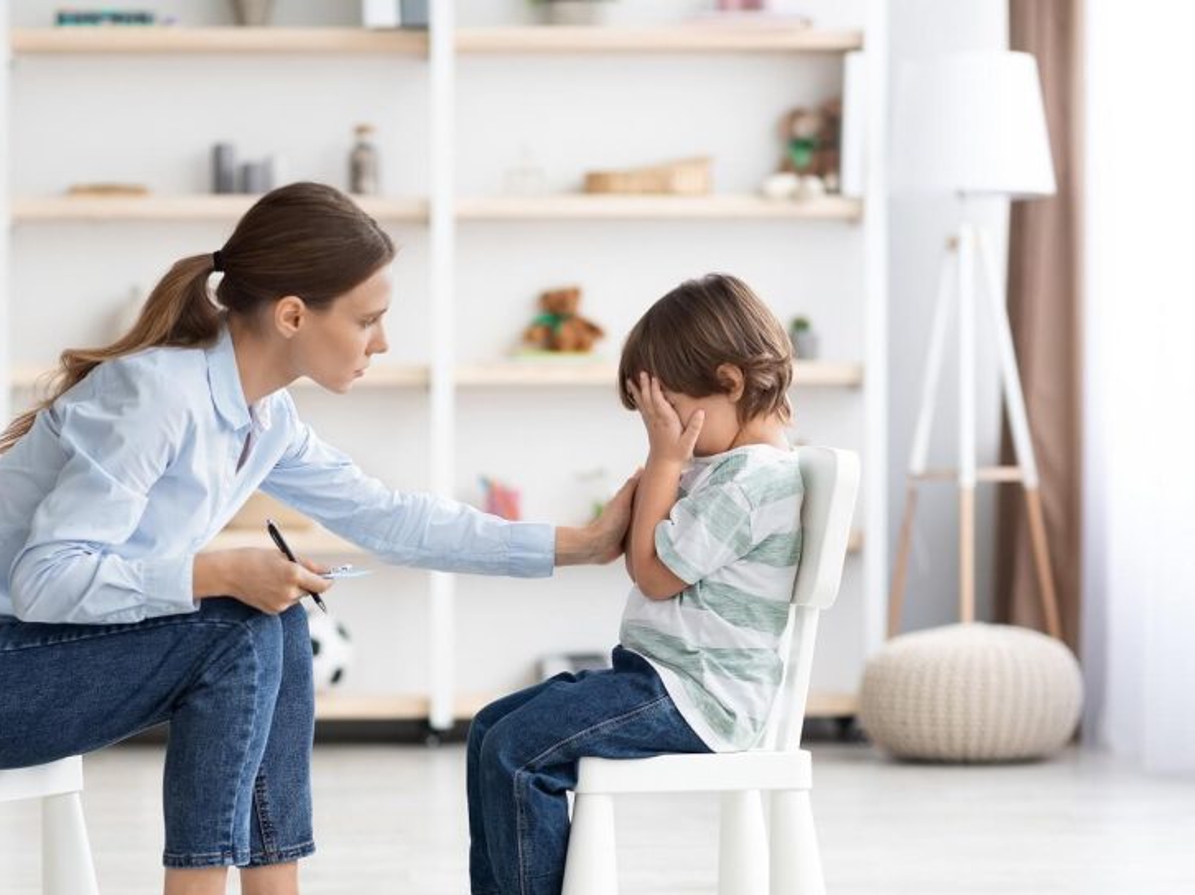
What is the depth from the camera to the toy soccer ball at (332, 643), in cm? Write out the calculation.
Opposite edges: (313, 605), (323, 693)
Real span across the view ≈ 20.2 cm
Span in the image = √((323 − 313)² + (693 − 605)²) = 89 px
Focal length ≈ 4190 px
Depth = focal length × real span / span in the image = 4190 × 20.2 / 89 = 951.0 cm
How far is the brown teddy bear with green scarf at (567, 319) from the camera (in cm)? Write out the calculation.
Opposite edges: (521, 336), (604, 335)
Real span across the view ≈ 19.1 cm
Span in the image = √((604 − 521)² + (336 − 335)²) = 83 px
Depth = focal length × real span / span in the image = 4190 × 19.1 / 83 = 964.2 cm
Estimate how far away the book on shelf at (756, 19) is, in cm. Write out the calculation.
Opposite edges: (684, 20), (812, 19)
Real span across the view ≈ 28.6 cm
Span in the image = √((812 − 684)² + (20 − 19)²) = 128 px
Depth = focal length × real span / span in the image = 4190 × 28.6 / 128 = 936.2 cm
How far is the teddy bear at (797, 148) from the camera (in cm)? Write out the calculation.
Opposite edges: (802, 105), (802, 195)
Real span across the view ≈ 20.8 cm
Span in the image = 195 − 105 = 90 px
Depth = focal length × real span / span in the image = 4190 × 20.8 / 90 = 968.4 cm
